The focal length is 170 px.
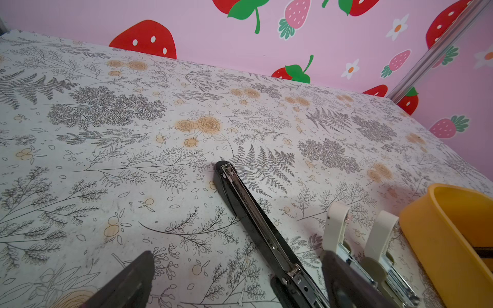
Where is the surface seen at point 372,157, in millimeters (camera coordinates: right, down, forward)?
(298, -9, 384)

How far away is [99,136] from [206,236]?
7.86 inches

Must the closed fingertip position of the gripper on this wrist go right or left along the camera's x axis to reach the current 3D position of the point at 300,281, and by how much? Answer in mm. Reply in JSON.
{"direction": "right", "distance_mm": 59}

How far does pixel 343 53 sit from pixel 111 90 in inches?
25.59

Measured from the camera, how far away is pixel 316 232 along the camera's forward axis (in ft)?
0.757

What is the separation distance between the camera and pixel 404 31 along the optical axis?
1.776 ft

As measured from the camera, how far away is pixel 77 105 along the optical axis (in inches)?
10.49

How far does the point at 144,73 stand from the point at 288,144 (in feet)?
1.094

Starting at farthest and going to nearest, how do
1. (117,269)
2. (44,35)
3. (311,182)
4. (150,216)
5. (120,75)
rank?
(44,35) > (120,75) > (311,182) > (150,216) > (117,269)

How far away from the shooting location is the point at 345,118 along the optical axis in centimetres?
47.1

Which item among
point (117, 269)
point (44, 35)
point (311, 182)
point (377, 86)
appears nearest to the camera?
point (117, 269)

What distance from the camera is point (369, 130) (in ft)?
1.527

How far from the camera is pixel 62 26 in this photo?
15.10 inches

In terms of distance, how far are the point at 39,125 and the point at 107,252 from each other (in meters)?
0.200

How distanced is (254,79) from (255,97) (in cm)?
9.3

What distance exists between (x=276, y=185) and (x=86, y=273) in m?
0.229

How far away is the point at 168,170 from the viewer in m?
0.235

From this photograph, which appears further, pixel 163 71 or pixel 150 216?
pixel 163 71

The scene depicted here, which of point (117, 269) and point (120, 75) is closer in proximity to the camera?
point (117, 269)

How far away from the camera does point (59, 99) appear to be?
0.265m

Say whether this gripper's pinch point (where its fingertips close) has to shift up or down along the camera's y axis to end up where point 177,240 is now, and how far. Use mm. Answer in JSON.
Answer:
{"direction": "down", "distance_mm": 29}

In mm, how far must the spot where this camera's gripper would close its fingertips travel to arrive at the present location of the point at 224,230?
113

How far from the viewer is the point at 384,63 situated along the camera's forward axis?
0.607m

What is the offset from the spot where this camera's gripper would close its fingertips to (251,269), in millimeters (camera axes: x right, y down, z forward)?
(14, 57, 91)

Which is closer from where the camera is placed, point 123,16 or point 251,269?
point 251,269

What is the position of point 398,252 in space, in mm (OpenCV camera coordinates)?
(228, 122, 246)

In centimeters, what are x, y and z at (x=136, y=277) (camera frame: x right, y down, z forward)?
(-4.6, 4.8, 7.6)
